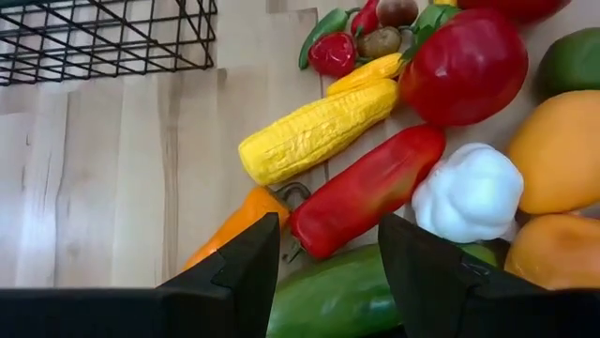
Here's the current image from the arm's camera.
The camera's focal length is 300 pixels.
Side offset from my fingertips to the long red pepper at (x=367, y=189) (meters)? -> right 0.029 m
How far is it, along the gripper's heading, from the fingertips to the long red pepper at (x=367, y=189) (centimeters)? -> 7.5 cm
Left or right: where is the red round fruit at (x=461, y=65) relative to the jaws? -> right
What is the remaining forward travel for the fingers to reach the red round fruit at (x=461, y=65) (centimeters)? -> 7.3 cm
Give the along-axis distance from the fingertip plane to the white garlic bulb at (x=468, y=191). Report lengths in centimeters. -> 4.7 cm
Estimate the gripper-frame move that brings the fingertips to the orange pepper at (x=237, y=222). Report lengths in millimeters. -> left 53 mm, down 44 mm and forward 79 mm
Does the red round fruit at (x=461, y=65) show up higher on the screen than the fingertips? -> yes
